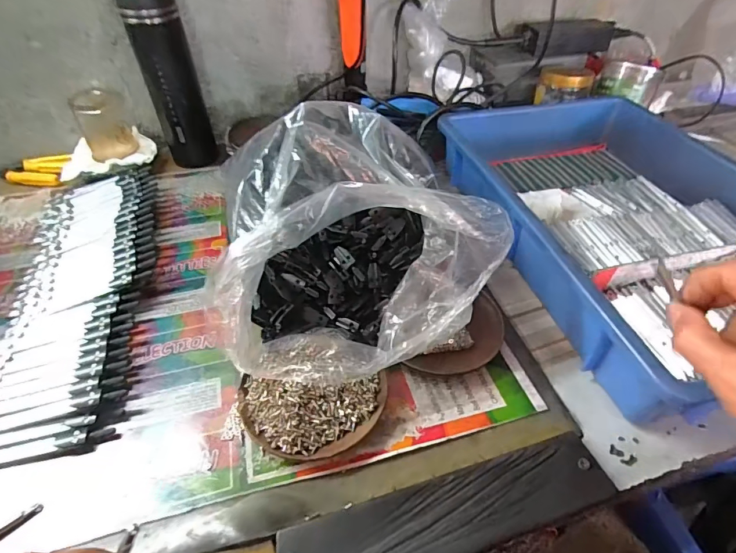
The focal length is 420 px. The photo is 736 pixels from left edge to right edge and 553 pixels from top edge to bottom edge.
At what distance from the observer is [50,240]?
46.2cm

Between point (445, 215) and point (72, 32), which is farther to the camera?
point (72, 32)

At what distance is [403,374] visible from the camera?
364mm

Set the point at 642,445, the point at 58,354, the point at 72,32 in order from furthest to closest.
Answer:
the point at 72,32 → the point at 58,354 → the point at 642,445

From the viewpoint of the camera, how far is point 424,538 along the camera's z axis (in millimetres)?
269

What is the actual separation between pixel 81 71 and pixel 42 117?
0.288ft

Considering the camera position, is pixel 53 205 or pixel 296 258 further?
pixel 53 205

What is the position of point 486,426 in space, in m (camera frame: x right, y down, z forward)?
(0.093, 0.118, 0.328)

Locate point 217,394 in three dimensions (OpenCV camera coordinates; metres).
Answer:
(-0.125, 0.099, 0.349)

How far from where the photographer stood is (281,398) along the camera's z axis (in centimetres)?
31.5

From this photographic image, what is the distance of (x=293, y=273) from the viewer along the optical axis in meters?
0.374

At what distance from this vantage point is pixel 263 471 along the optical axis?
0.302 m

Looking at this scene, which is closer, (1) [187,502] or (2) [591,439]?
(1) [187,502]

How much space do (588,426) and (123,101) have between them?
2.203 ft

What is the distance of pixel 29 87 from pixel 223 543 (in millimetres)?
594

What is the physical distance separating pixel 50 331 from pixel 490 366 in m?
0.392

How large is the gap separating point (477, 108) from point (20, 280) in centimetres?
58.9

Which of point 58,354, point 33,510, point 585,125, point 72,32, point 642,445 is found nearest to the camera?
point 33,510

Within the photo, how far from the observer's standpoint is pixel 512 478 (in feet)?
0.958

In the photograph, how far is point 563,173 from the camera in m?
0.588

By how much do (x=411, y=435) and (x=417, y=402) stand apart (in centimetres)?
2.9

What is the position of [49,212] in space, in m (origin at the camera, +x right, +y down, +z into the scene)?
(-0.387, -0.078, 0.509)

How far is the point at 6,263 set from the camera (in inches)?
18.15
